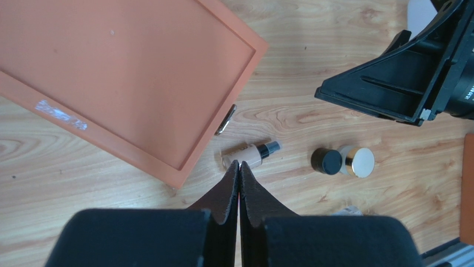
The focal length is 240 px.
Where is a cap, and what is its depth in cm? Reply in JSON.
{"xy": [326, 158], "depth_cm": 41.6}
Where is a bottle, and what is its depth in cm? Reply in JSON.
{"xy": [250, 155], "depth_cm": 36.0}
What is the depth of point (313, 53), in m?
0.43
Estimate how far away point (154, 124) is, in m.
0.20
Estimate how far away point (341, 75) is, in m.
0.22
